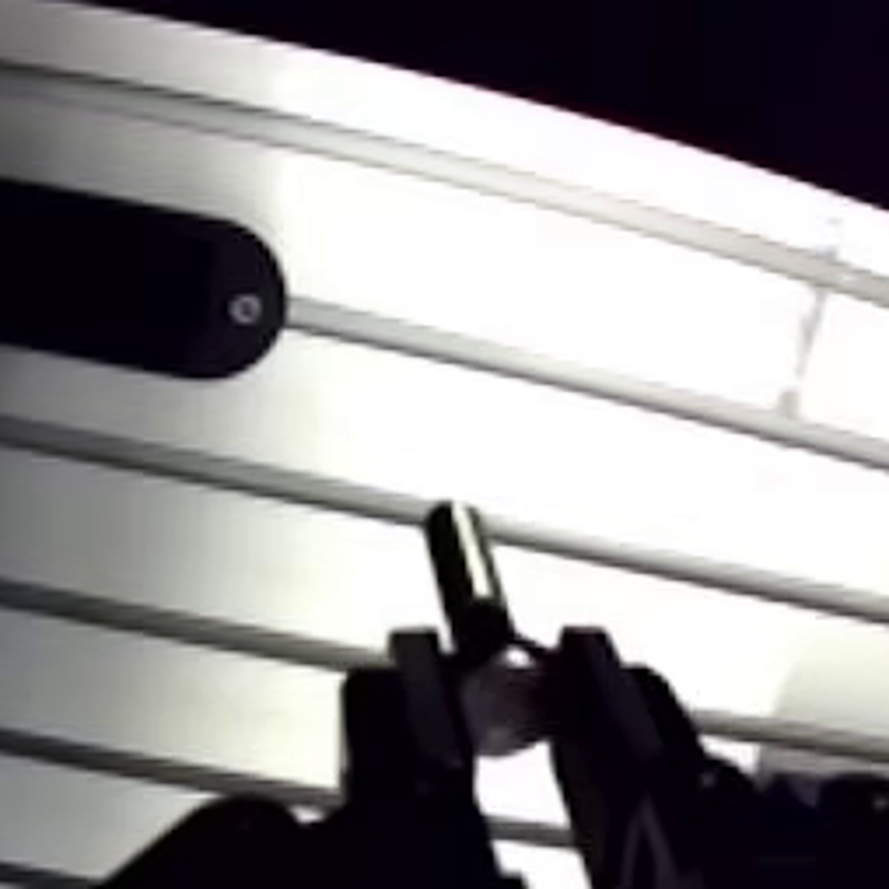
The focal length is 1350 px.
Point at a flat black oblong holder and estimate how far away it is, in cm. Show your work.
Pixel: (96, 274)
Edge pixels: (83, 358), (113, 196)
Apparent size = sqrt((113 - 83)^2 + (358 - 196)^2) = 165 px
True size ≈ 4.5 cm
Distance from the camera = focal length * true size / apparent size = 1350 * 4.5 / 165 = 36.8 cm
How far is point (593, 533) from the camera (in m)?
0.404
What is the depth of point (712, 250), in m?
0.375
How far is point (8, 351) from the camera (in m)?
0.374
